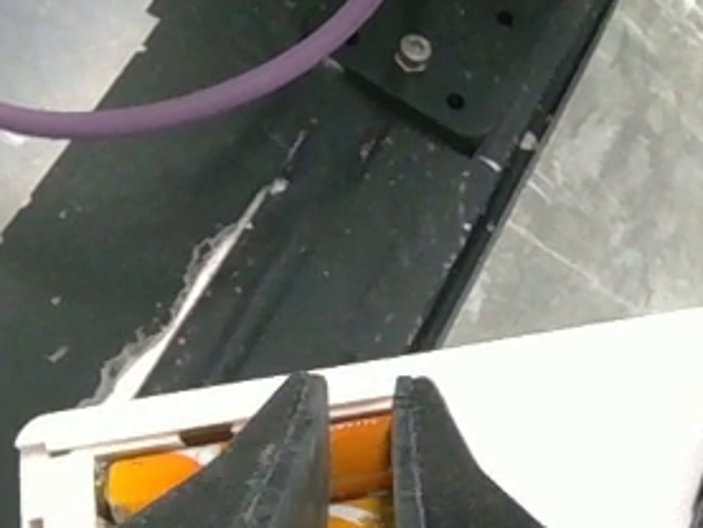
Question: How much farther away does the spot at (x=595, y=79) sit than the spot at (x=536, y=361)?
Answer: Approx. 23.4 centimetres.

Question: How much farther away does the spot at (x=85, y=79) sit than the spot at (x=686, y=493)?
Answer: Approx. 19.5 centimetres.

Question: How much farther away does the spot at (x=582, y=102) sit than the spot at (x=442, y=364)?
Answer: Approx. 22.7 centimetres.

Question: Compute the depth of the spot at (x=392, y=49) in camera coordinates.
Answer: Approx. 36.0 centimetres.

